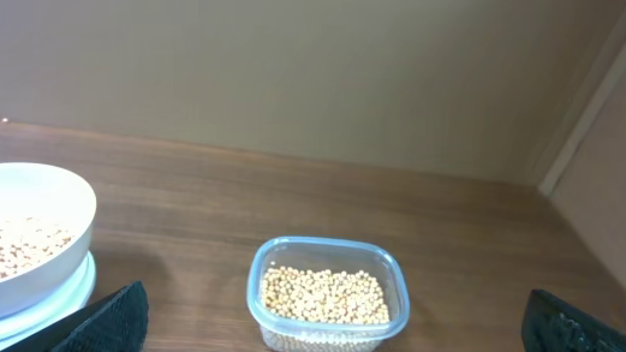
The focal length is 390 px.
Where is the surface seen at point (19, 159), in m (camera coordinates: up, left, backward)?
(0.025, 0.429, -0.592)

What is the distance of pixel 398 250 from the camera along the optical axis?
560mm

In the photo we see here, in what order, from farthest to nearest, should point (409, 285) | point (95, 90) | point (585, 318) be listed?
1. point (95, 90)
2. point (409, 285)
3. point (585, 318)

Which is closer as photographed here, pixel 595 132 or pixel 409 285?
pixel 409 285

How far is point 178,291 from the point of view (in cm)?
44.9

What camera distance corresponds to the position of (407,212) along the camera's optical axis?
64.1 cm

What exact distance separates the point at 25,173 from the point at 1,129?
308 mm

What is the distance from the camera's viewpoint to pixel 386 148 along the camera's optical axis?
72.3 centimetres

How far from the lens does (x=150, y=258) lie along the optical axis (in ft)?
1.575

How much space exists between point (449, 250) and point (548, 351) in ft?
1.721

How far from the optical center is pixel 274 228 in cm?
55.7

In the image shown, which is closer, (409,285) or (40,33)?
(409,285)

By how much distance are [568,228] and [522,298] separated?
0.250 meters

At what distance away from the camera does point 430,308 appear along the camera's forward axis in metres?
0.484

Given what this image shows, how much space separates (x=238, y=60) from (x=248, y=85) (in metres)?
0.044

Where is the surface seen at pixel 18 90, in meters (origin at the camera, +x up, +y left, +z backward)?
(0.136, 0.467, -0.638)

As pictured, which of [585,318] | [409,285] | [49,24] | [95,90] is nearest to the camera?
[585,318]

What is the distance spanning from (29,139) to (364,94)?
21.35 inches

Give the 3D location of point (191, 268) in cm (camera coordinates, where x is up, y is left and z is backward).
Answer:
(-11.0, 14.4, -47.7)

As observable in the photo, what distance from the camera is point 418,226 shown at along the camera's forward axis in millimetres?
615

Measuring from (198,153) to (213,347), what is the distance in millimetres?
365

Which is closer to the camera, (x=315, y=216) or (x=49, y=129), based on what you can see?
(x=315, y=216)

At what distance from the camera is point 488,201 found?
71.0 cm
